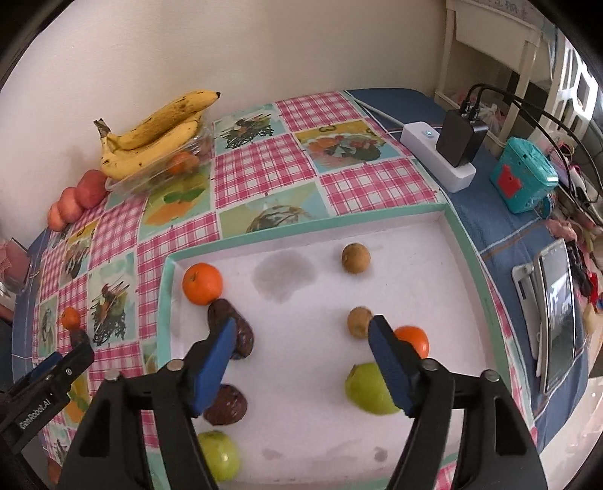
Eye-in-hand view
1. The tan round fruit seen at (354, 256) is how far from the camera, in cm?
19.1 cm
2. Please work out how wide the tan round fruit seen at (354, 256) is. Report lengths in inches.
1.0 in
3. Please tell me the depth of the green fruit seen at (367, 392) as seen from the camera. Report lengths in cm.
13.3 cm
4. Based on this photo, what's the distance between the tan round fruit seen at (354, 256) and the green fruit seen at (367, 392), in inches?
4.3 in
